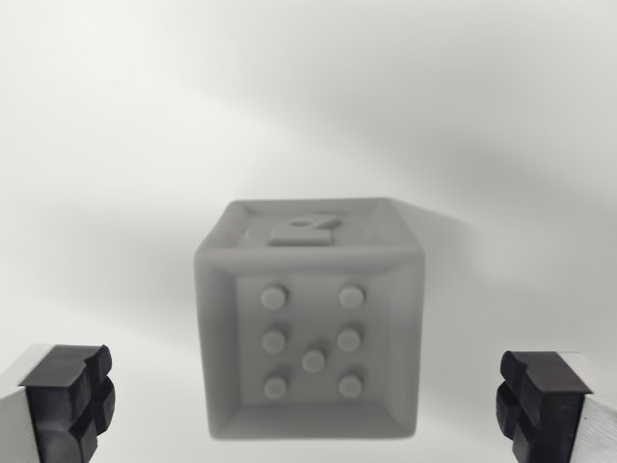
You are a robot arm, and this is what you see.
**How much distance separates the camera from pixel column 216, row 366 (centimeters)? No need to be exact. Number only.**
12

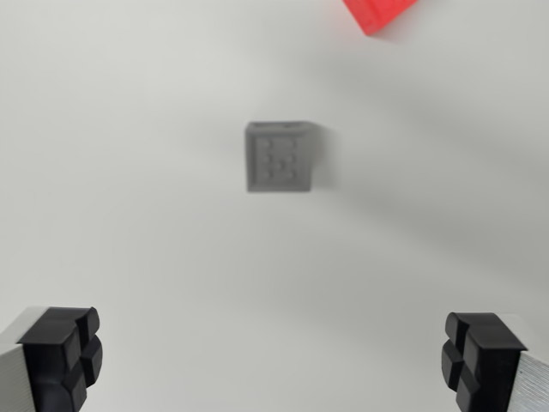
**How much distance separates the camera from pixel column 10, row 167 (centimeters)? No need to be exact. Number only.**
41

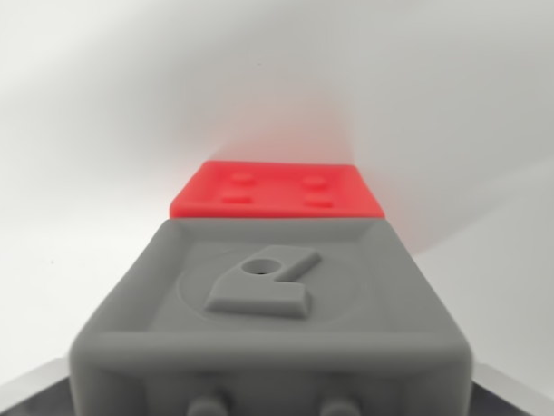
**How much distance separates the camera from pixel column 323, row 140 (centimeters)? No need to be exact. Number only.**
16

